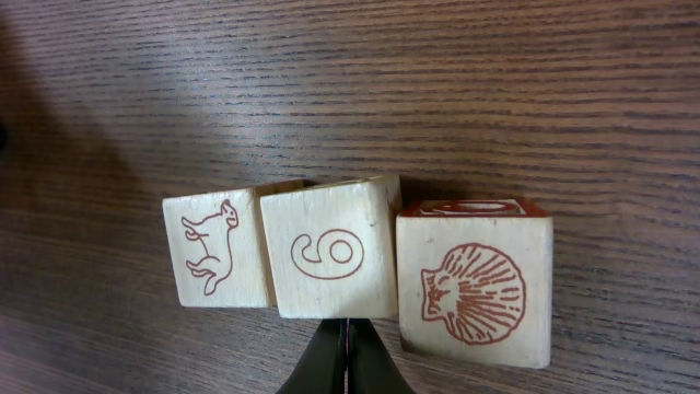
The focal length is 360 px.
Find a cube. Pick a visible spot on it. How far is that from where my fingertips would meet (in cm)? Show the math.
Where the fingertips would meet: at (345, 326), depth ≈ 9.5 cm
Cube: at (473, 244), depth ≈ 6.8 cm
Forward = object depth − fingertip depth = 6.8 − 9.5 = -2.7 cm
Right of the fingertips ≈ 2.5 cm
Down from the fingertips ≈ -2.6 cm
Straight-line distance = √(forward² + right² + down²) = √((-2.7)² + 2.5² + (-2.6)²) = 4.5 cm
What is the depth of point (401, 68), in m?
0.098
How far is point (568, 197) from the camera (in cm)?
8.9
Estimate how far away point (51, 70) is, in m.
0.142
